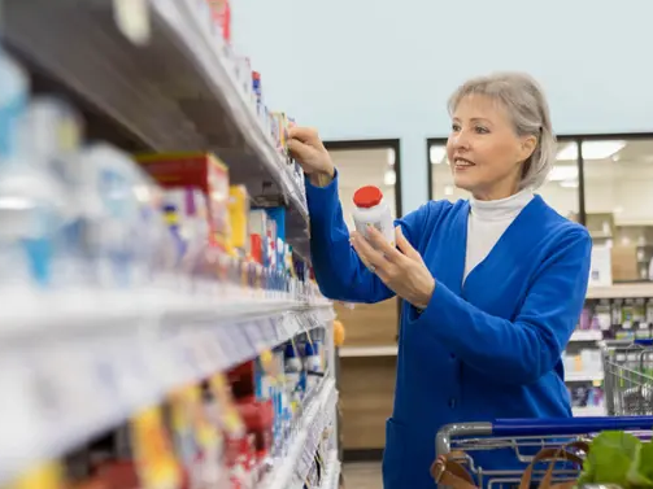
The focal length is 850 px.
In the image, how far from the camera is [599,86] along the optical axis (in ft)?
25.0

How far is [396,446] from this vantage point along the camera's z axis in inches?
88.9

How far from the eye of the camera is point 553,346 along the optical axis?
6.70 ft

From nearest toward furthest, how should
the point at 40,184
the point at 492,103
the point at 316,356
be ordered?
the point at 40,184 < the point at 492,103 < the point at 316,356

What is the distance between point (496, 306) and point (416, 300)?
0.31m

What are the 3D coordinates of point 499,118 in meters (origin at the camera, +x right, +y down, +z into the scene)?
(0.45, -0.33, 2.19)

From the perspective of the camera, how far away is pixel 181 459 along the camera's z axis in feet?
2.79

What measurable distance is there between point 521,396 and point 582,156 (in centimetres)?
593

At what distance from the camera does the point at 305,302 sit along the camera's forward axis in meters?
2.50

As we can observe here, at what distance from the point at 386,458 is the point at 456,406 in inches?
11.5

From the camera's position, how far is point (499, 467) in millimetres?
2062

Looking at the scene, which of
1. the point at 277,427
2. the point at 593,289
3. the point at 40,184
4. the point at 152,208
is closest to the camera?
the point at 40,184

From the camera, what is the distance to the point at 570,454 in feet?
5.81

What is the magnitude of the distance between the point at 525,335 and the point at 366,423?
5.18m

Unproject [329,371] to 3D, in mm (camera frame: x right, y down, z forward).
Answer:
(12, 578, 3850)

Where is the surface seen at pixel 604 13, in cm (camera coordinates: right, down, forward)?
(254, -211, 771)

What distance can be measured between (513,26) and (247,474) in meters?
7.13

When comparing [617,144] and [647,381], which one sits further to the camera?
[617,144]

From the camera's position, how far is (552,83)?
300 inches

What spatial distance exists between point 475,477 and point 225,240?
1267 mm

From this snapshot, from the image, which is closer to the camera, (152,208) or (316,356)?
(152,208)

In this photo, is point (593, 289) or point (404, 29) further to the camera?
point (404, 29)

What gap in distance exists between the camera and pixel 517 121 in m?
2.20
